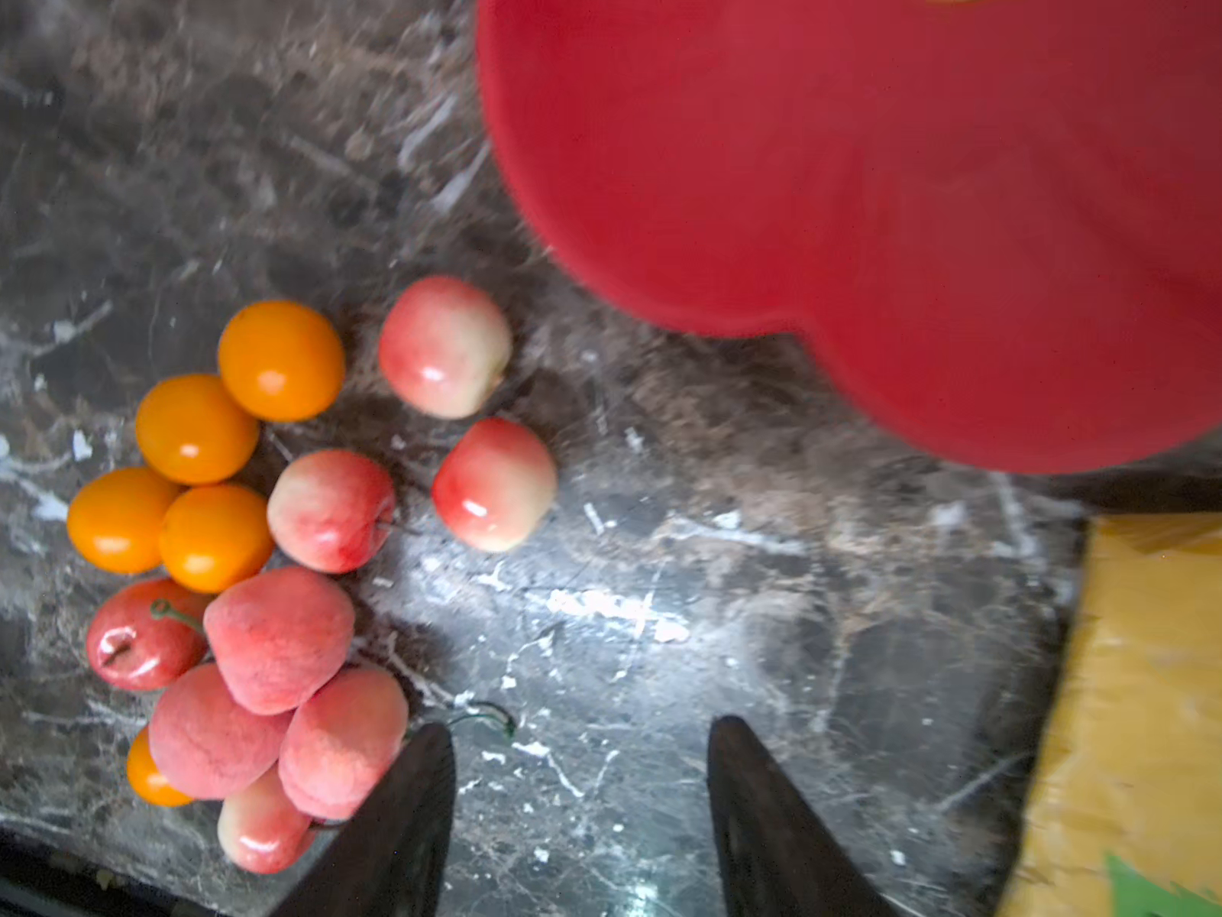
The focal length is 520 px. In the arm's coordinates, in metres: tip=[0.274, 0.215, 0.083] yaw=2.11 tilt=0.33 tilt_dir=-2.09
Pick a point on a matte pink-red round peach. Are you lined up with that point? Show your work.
Matte pink-red round peach: pixel (280, 622)
Where the gripper would land: (622, 577)
Offset right in the image ≈ -0.098 m
Offset up in the image ≈ -0.006 m
Image right, in the arm's axes = (cos(yaw), sin(yaw)) = (cos(2.11), sin(2.11)) = (-0.513, 0.858)
Image up, in the arm's axes = (-sin(yaw), cos(yaw)) = (-0.858, -0.513)
Move = offset right · image right + offset up · image up = -0.098 · (-0.513, 0.858) + (-0.006) · (-0.858, -0.513) = (0.055, -0.081) m
Target = tip + move = (0.274, 0.215) + (0.055, -0.081) = (0.329, 0.134) m
Distance to move = √(0.055² + (-0.081)²) = 0.098 m
Lined up (within 0.02 m)? 0.098 ≥ 0.02, so no
